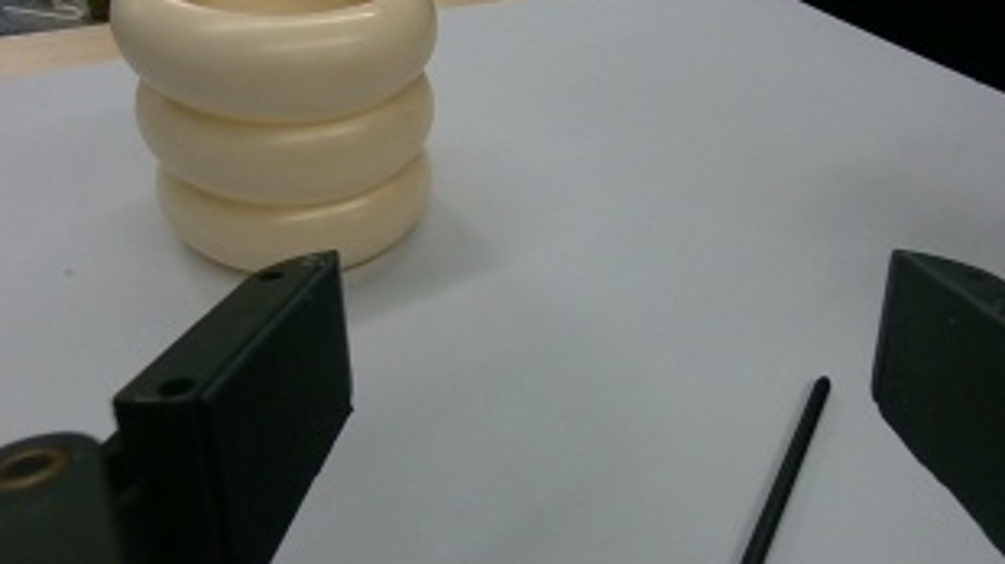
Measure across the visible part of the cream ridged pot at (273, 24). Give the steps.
Actual size ≈ 9.5 cm
Edges: (137, 102), (432, 102)
Size in the image = 432 - 137 = 295 px
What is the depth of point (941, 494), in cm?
22.8
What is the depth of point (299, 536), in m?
0.18
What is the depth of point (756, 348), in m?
0.27
